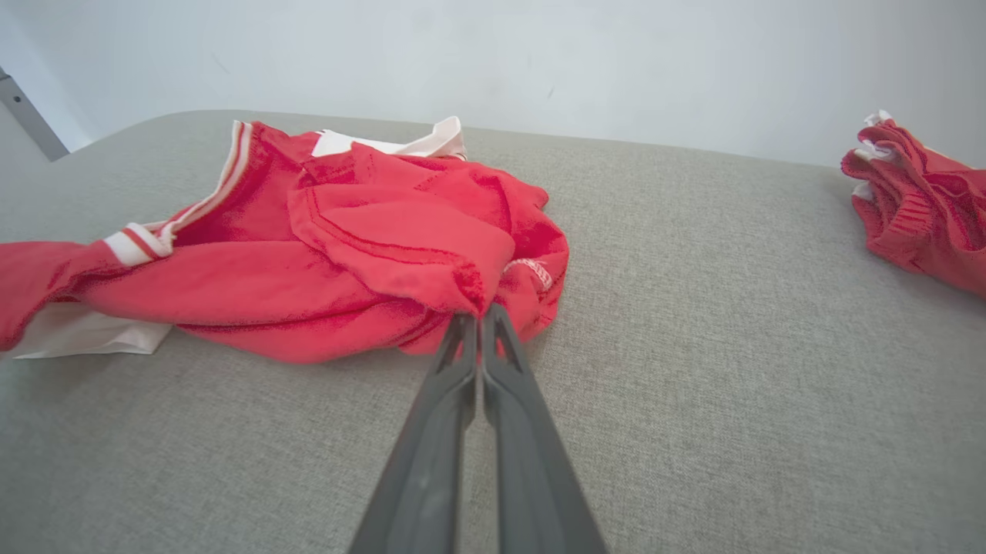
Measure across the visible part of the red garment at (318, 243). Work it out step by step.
Physical span ≈ 21.9 cm
Edges: (112, 235), (568, 254)
Span in the image = √((568 − 112)² + (254 − 235)²) = 456 px
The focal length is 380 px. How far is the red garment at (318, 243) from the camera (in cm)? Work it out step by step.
Distance from the camera = focal length × physical span ÷ span in the image = 380 × 21.9 ÷ 456 = 18.2 cm
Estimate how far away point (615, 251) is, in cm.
23.0
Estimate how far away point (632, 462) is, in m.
0.15
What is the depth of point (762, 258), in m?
0.22
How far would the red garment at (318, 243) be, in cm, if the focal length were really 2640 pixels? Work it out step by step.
Distance from the camera = focal length × physical span ÷ span in the image = 2640 × 21.9 ÷ 456 = 126.8 cm
